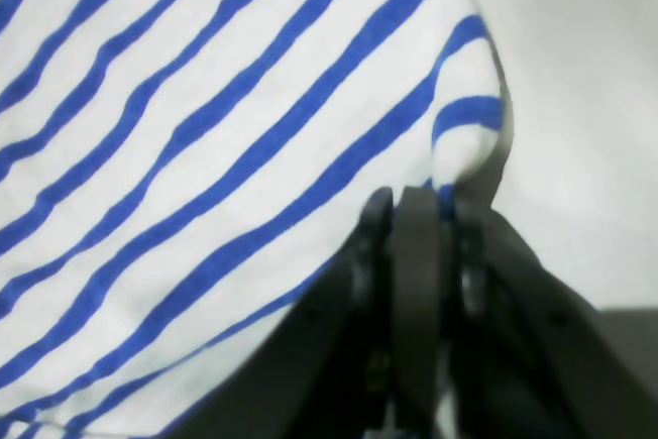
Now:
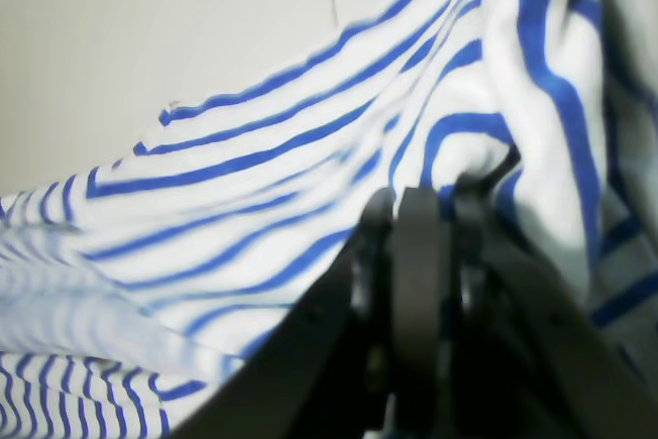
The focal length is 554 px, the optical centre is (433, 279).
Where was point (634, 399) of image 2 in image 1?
on the gripper
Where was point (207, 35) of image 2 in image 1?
out of view
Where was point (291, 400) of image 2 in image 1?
on the gripper
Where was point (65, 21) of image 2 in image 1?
out of view
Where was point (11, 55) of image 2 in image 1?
out of view
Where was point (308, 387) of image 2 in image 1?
on the gripper
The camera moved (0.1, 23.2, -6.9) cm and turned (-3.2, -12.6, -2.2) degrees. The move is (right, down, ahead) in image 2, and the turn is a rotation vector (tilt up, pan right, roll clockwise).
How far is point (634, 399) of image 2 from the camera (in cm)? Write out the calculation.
Same point in image 1: it moves with the camera, so can't triangulate
Estimated depth ≈ 6.9 cm
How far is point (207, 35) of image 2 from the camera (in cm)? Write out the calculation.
Same point in image 1: out of view, so can't triangulate
Estimated depth ≈ 26.5 cm
